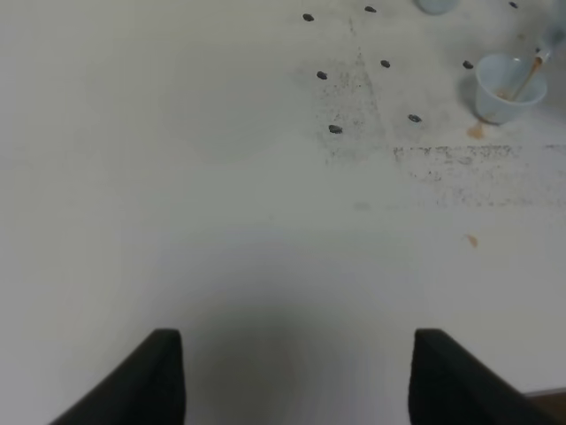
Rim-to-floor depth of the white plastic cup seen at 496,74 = 2.3 centimeters
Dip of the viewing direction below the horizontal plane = 56 degrees
